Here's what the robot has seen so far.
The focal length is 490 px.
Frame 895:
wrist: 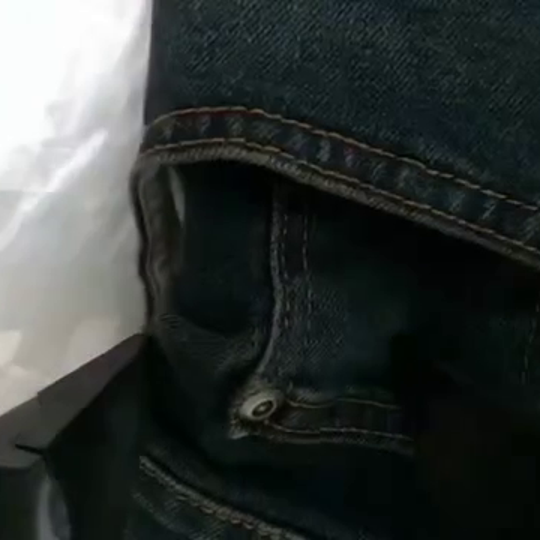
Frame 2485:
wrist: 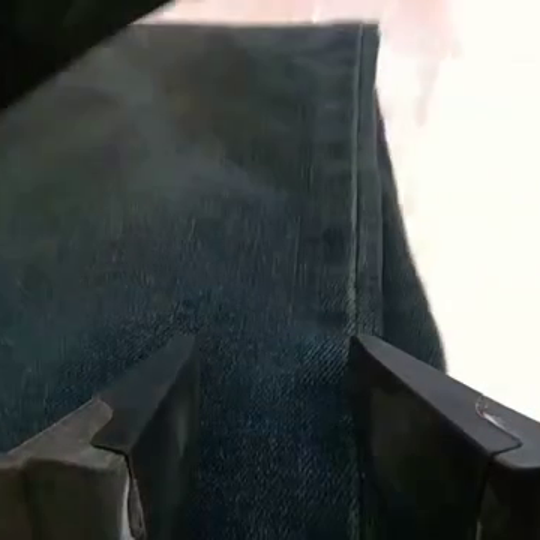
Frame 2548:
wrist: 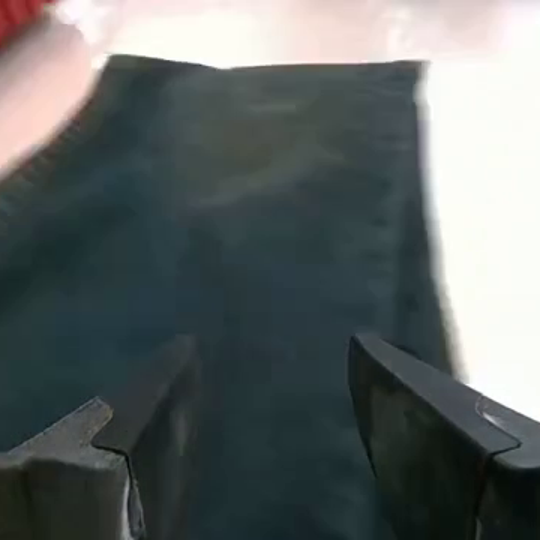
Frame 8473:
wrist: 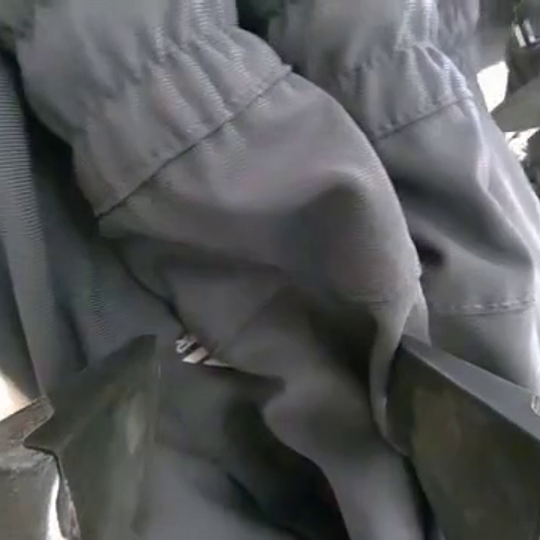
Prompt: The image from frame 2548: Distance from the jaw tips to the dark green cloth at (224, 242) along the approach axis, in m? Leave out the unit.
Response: 0.151

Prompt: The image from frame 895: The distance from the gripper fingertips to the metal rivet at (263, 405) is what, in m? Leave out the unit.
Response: 0.013

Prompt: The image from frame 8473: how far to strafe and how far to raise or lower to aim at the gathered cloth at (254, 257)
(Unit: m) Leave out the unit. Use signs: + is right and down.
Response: (-0.004, -0.023)

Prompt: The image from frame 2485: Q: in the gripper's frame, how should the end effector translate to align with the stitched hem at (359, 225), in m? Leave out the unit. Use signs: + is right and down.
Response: (0.029, -0.020)

